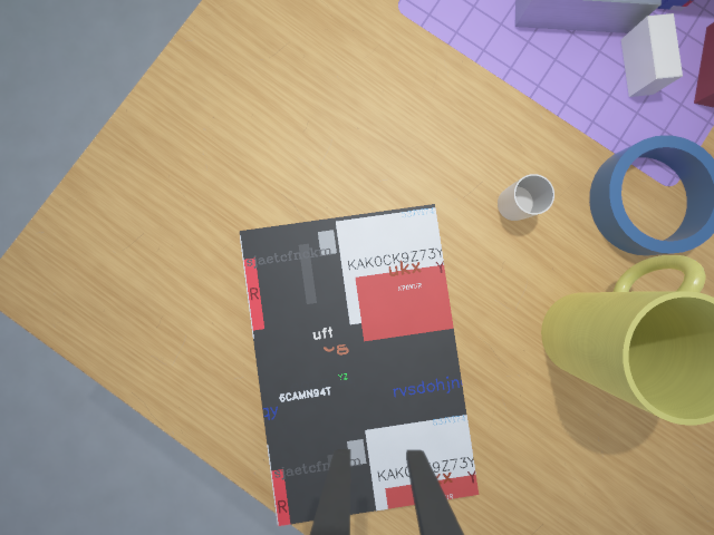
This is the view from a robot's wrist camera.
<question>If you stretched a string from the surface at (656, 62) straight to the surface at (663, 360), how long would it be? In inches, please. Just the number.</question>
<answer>9</answer>
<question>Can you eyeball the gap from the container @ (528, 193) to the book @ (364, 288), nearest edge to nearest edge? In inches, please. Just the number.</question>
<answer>2</answer>
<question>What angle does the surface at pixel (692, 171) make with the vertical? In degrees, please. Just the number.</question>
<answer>0</answer>
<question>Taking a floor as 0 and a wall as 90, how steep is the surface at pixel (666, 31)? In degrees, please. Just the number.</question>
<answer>0</answer>
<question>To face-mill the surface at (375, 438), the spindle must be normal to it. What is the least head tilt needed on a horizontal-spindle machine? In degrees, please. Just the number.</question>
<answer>90</answer>
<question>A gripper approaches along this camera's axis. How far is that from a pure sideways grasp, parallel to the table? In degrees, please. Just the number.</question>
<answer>88</answer>
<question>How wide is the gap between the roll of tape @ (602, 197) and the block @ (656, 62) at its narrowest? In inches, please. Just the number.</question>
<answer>2</answer>
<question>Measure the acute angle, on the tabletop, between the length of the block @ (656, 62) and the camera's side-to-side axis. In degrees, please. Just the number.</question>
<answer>84</answer>
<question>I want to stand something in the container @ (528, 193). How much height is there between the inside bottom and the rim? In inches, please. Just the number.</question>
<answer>1</answer>
